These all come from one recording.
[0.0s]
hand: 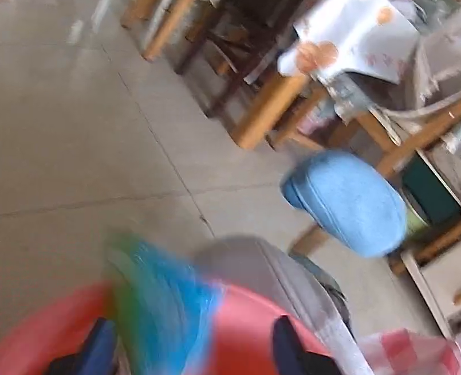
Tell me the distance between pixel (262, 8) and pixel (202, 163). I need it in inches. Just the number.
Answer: 25.0
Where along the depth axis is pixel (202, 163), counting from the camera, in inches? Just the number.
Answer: 45.4
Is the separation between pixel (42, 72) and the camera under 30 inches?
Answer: nope
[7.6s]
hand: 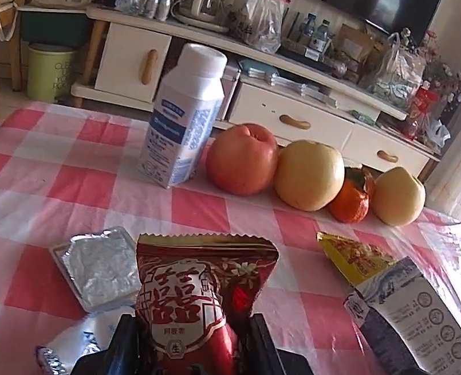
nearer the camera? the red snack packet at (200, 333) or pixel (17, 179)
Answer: red snack packet at (200, 333)
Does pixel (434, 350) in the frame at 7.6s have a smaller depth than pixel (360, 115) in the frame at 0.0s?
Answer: yep
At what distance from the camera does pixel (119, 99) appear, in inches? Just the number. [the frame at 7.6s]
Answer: 53.3
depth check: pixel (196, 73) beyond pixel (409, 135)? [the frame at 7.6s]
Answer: nope
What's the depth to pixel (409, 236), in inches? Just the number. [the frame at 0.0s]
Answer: 55.3
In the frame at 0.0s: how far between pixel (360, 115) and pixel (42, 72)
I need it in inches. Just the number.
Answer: 44.7
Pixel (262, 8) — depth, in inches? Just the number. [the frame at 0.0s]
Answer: 47.2
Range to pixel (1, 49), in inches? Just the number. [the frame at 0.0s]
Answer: 39.9
